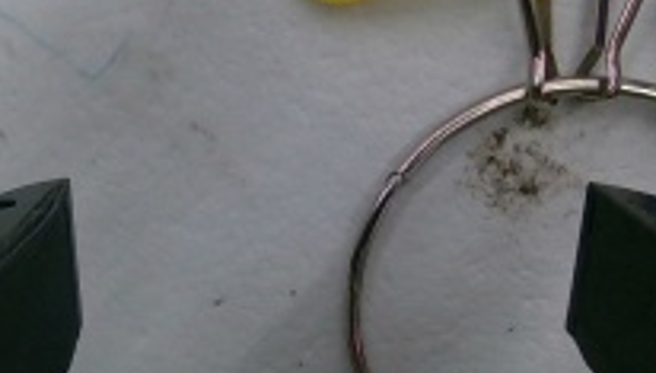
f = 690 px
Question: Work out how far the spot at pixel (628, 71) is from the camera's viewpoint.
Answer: I'd estimate 0.141 m.

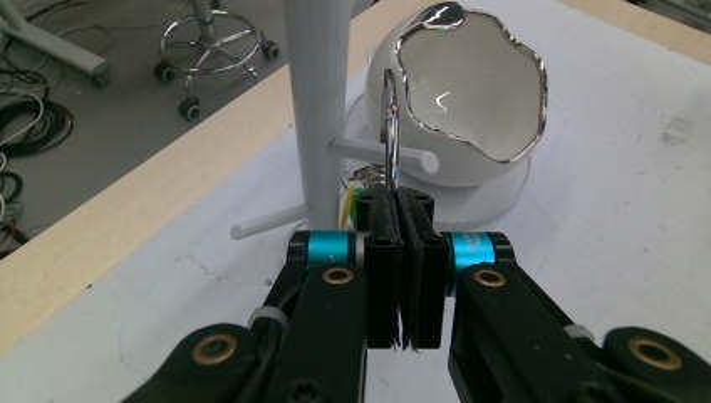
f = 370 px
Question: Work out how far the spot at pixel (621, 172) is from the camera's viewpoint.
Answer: I'd estimate 0.336 m.

